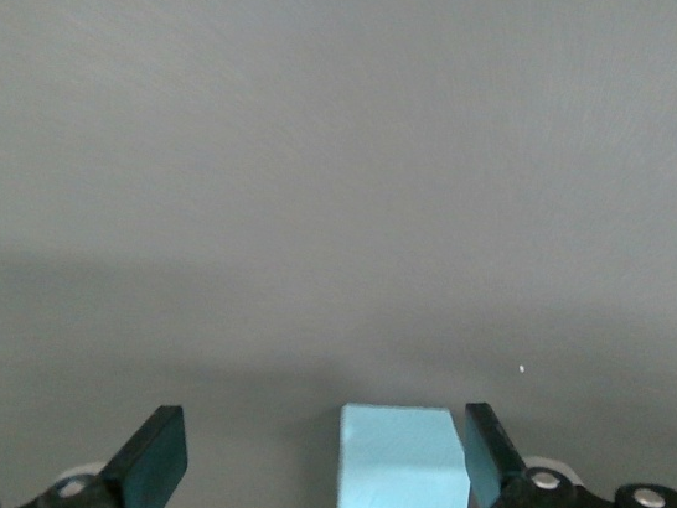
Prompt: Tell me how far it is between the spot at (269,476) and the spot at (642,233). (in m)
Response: ~0.249 metres

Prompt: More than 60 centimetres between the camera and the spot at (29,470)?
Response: No

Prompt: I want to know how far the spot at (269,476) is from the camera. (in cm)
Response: ~27.9 centimetres

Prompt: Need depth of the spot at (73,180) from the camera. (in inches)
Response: ~10.3 inches

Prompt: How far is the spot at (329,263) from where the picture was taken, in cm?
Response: ~26.1 centimetres

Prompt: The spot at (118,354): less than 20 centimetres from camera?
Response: No

